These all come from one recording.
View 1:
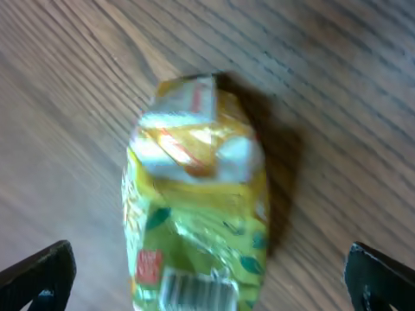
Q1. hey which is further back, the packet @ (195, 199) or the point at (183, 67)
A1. The point at (183, 67)

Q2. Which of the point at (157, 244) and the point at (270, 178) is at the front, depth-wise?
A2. The point at (157, 244)

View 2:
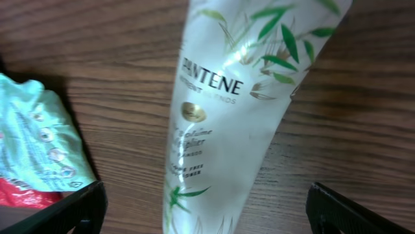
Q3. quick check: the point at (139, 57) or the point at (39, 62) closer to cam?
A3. The point at (139, 57)

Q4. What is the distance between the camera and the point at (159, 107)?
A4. Around 14.9 centimeters

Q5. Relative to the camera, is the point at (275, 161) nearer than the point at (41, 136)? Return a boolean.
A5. True

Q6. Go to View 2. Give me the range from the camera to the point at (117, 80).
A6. Around 15.0 centimeters

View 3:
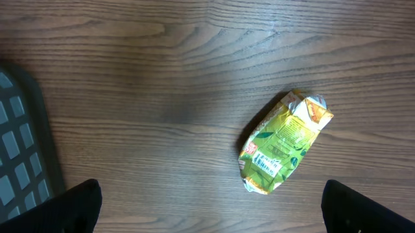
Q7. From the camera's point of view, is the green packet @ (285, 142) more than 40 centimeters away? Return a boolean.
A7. False

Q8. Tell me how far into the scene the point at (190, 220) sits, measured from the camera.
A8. Around 34.1 centimeters

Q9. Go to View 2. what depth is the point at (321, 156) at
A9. Around 12.7 centimeters

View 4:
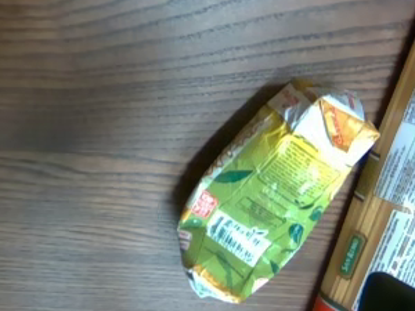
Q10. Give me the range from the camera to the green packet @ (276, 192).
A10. Around 26.0 centimeters

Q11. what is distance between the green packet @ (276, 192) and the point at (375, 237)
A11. Around 8.6 centimeters

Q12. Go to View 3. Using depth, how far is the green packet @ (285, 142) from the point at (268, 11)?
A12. Around 15.3 centimeters

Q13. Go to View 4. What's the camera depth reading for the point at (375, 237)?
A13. Around 30.6 centimeters

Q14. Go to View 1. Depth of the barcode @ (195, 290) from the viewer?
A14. Around 11.8 centimeters

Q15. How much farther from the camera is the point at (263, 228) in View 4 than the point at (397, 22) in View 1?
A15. 16.2 centimeters

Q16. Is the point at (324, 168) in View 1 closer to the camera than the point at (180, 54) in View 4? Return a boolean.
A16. True

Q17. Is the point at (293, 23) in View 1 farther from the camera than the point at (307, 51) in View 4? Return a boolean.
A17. False

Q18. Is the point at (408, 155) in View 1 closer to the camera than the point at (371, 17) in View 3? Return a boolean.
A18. True

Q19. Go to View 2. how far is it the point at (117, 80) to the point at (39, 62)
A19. Around 7.3 centimeters

